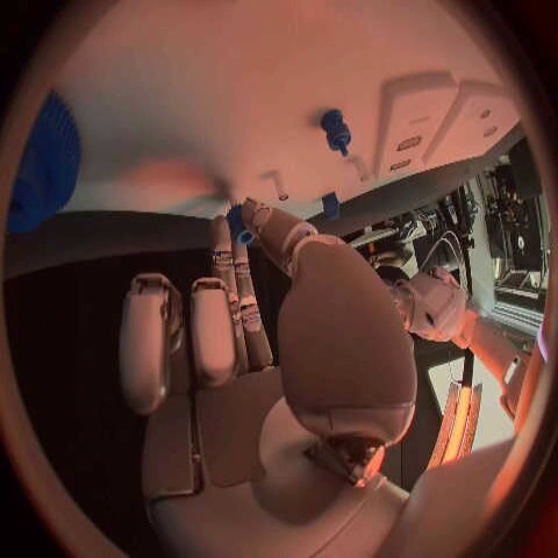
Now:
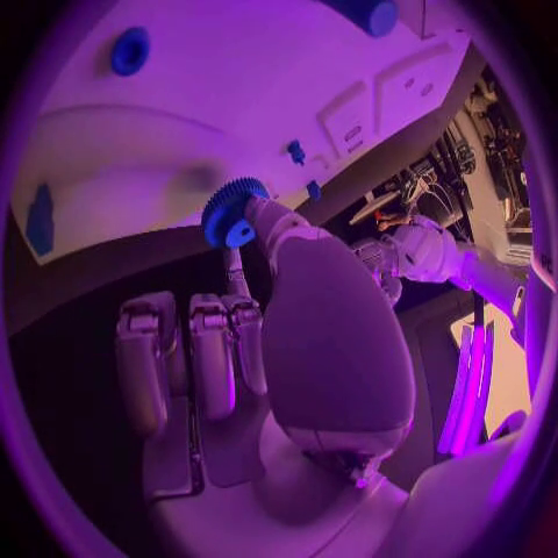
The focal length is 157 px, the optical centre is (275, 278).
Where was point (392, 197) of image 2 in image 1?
[388, 233]
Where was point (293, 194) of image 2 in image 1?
[304, 203]
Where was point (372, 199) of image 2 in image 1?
[370, 232]
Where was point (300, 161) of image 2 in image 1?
[342, 146]
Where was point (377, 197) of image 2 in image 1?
[374, 230]
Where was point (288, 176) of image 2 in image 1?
[308, 172]
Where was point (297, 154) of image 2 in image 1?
[338, 132]
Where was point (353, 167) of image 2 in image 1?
[379, 192]
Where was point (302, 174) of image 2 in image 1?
[324, 179]
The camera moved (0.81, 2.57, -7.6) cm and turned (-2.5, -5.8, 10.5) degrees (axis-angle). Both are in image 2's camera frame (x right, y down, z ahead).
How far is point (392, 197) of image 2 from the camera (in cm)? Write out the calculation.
In image 1: (388, 233)
Lens distortion: too large to triangulate
Estimated depth ≈ 114.8 cm
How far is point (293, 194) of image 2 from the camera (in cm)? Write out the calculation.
In image 1: (304, 203)
Lens distortion: too large to triangulate
Estimated depth ≈ 25.7 cm
